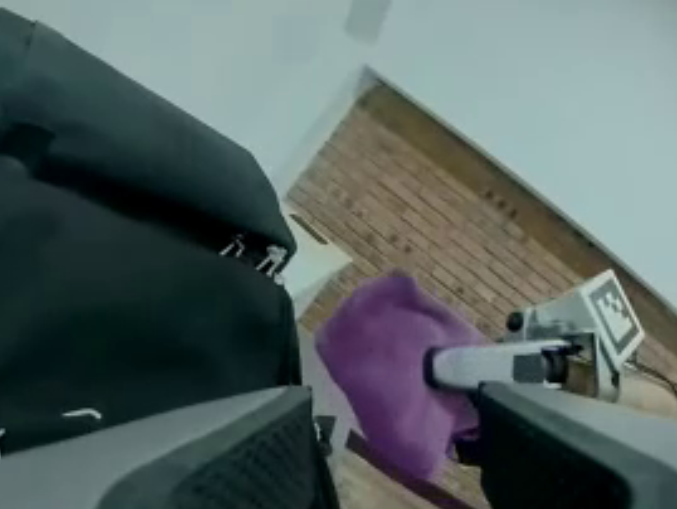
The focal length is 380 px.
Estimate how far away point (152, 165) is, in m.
0.23
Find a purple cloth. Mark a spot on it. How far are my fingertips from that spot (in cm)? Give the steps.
Where the fingertips would meet: at (416, 380), depth: about 11.0 cm
Purple cloth: at (378, 338), depth: about 20.4 cm
Ahead = object depth - fingertip depth = 20.4 - 11.0 = 9.4 cm
Right of the fingertips: about -1.4 cm
Down from the fingertips: about 2.0 cm
Straight-line distance = sqrt(ahead^2 + right^2 + down^2) = sqrt(9.4^2 + (-1.4)^2 + 2.0^2) = 9.7 cm
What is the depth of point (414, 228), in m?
1.65
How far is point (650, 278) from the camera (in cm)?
145.6
